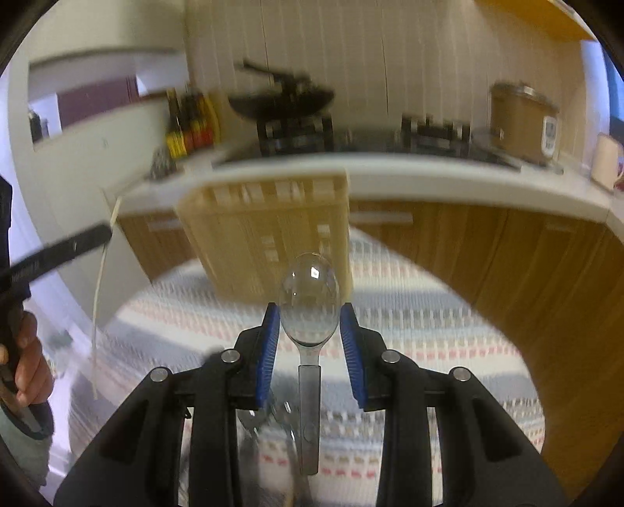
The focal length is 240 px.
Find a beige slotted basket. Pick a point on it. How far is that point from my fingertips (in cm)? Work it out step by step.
Where the fingertips would meet: pixel (312, 320), depth ≈ 12.9 cm
Beige slotted basket: pixel (245, 231), depth ≈ 23.1 cm
Ahead = object depth − fingertip depth = 23.1 − 12.9 = 10.2 cm
Right of the fingertips ≈ -6.5 cm
Down from the fingertips ≈ -5.9 cm
Total distance = √(ahead² + right² + down²) = √(10.2² + (-6.5)² + (-5.9)²) = 13.5 cm
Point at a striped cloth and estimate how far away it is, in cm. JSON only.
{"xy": [176, 321], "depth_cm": 29.7}
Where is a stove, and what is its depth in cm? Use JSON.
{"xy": [311, 134], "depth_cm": 61.4}
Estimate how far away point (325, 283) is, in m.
0.127
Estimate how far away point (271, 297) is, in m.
0.293
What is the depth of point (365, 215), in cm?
43.2
